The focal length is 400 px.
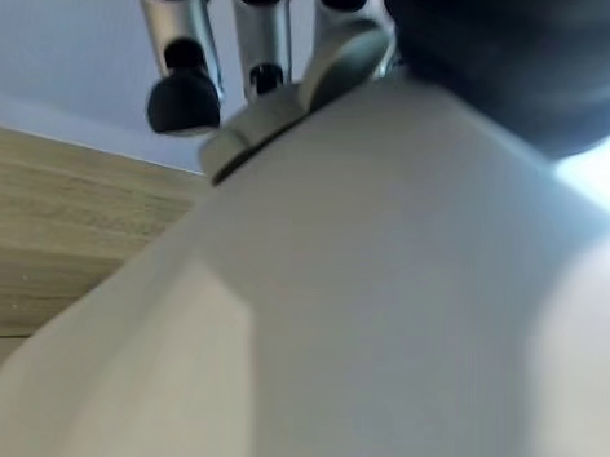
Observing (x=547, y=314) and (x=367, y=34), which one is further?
(x=367, y=34)

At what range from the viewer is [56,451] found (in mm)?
119

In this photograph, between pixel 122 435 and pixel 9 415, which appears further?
pixel 9 415

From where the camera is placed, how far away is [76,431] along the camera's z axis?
110 millimetres

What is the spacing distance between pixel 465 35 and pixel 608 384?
0.238 ft

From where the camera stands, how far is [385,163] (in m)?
0.083

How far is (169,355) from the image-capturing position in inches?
3.66

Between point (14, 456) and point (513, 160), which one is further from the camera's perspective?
point (14, 456)

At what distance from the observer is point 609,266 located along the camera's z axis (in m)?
0.073

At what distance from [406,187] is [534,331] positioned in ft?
0.112

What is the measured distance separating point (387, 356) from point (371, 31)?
0.073 metres

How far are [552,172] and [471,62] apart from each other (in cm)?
2.7

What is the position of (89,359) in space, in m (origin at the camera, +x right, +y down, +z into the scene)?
(-0.064, 0.039, 0.117)

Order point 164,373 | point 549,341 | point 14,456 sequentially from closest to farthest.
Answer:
point 549,341 < point 164,373 < point 14,456

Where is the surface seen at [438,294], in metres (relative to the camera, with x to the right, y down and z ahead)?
(0.024, 0.012, 0.072)

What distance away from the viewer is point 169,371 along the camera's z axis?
0.092 meters

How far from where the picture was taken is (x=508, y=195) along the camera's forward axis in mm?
76

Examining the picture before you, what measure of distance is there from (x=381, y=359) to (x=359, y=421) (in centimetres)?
1.2

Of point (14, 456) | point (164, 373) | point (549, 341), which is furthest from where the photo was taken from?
point (14, 456)

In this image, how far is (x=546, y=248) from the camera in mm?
73

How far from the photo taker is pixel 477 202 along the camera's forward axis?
76mm

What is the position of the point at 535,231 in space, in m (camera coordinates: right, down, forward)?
(0.042, 0.001, 0.074)

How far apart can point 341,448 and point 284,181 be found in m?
0.057
